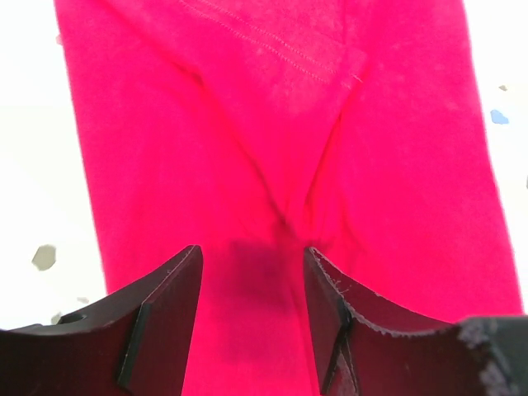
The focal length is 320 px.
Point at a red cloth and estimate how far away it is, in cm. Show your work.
Pixel: (256, 131)
Opposite edges: (94, 214), (485, 142)
Span in the image = √((485 − 94)² + (214 − 142)²) = 398 px
Actual span ≈ 23.4 cm
Depth = focal length × actual span / span in the image = 320 × 23.4 / 398 = 18.8 cm
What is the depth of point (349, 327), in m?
0.07
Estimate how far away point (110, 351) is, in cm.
6.2
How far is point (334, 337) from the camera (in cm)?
8.3
